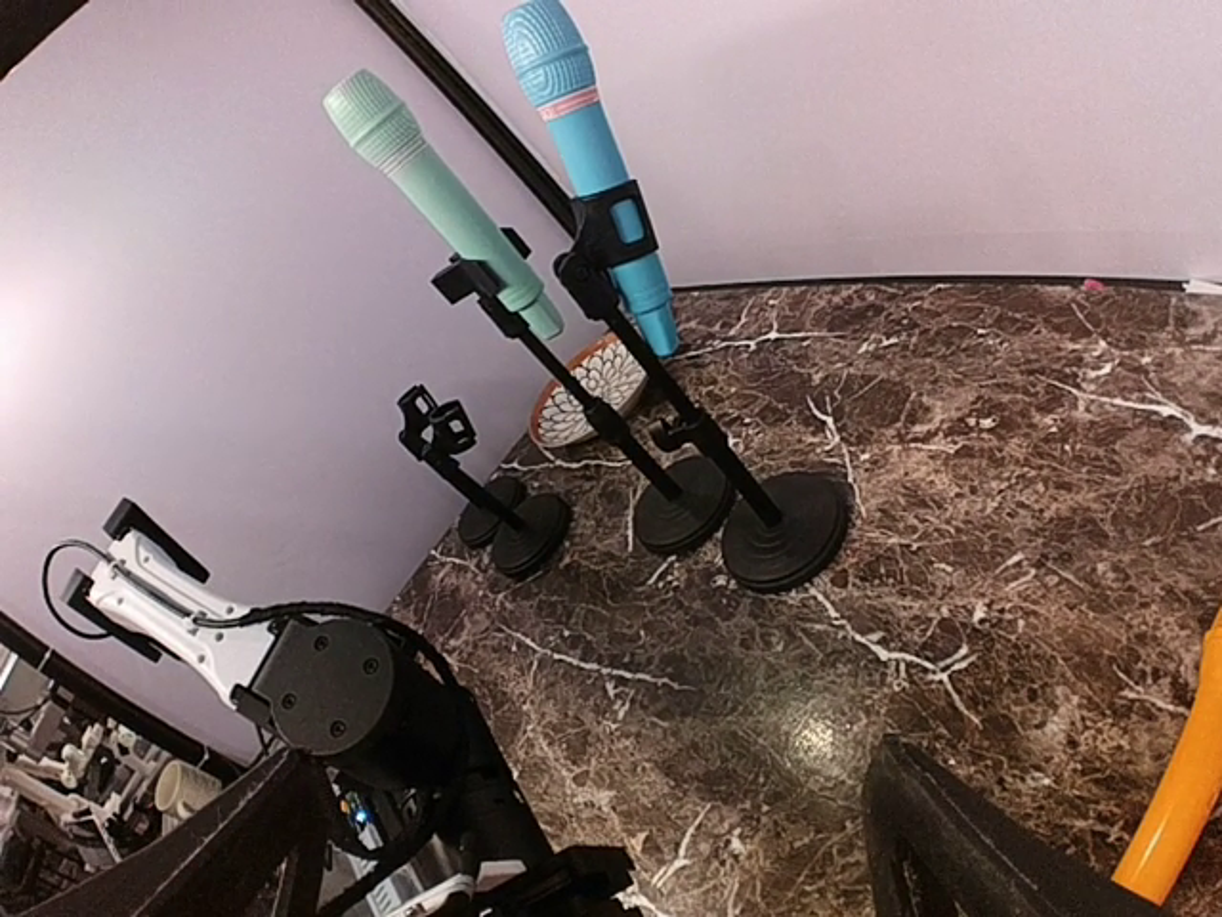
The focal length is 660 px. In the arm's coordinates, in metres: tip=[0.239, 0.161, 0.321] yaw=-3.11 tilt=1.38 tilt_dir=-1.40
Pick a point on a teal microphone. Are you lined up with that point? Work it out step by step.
Teal microphone: at (371, 115)
Spot straight below the gripper: below the picture
Gap right in the picture ≈ -0.083 m
Gap up in the picture ≈ 0.366 m
Picture right, in the arm's axes = (cos(yaw), sin(yaw)) = (cos(-3.11), sin(-3.11)) = (-1.000, -0.032)
Picture up, in the arm's axes = (-sin(yaw), cos(yaw)) = (0.032, -1.000)
Move = gap right × picture right + gap up × picture up = -0.083 × (-1.000, -0.032) + 0.366 × (0.032, -1.000) = (0.095, -0.363) m
Target = tip + move = (0.239, 0.161) + (0.095, -0.363) = (0.334, -0.202) m
Distance to move = √(0.095² + (-0.363)²) = 0.375 m
Lined up (within 0.02 m)? 0.375 ≥ 0.02, so no
